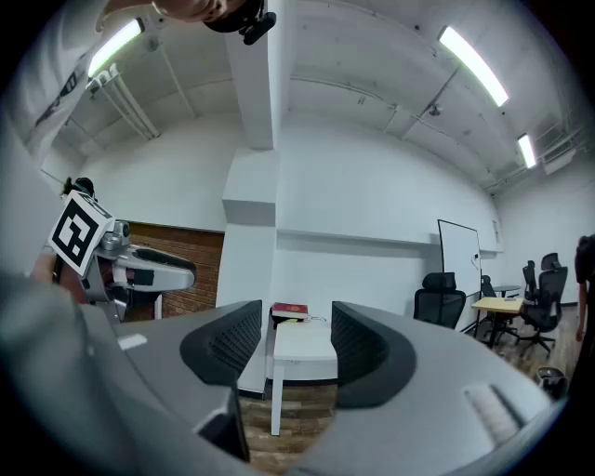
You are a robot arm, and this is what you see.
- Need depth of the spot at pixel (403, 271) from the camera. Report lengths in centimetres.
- The spot at pixel (403, 271) sits about 120.3 cm away.
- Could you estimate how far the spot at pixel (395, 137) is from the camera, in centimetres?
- 143.3 cm, roughly.
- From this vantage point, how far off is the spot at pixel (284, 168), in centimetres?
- 120.8 cm, roughly.
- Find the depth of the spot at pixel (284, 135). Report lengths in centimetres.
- 130.5 cm or so.
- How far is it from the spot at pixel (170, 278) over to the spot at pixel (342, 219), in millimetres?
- That's roughly 1146 mm.
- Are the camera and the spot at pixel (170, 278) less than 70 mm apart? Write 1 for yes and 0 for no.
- 0
